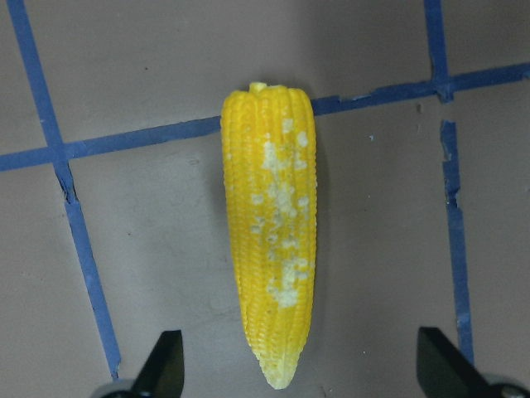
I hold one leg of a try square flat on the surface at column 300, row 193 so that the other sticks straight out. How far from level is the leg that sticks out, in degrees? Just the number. 61
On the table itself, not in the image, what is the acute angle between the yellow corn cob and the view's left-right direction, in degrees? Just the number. 88
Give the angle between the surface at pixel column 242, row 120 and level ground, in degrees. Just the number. 28
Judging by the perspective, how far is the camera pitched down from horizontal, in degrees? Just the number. 79
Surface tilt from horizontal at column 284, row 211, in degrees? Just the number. 9
